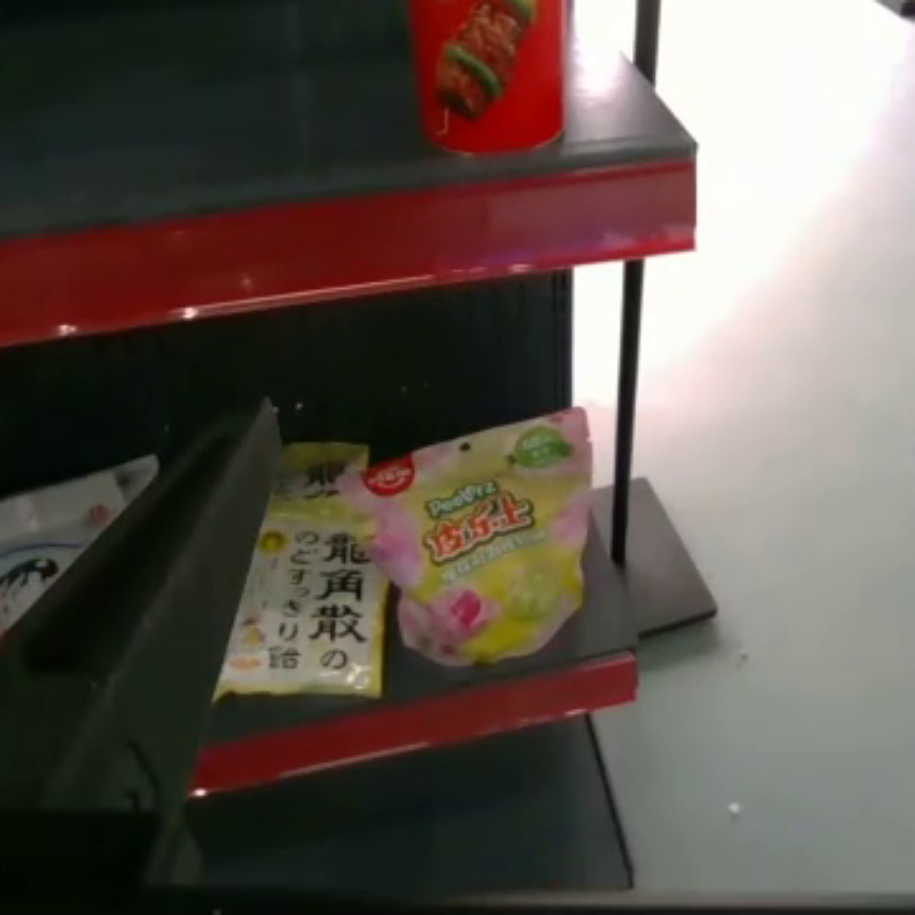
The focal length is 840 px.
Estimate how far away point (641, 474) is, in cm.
155.0
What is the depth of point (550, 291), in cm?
77.0
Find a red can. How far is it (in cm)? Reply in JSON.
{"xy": [486, 41], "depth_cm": 33.1}
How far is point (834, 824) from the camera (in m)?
1.146
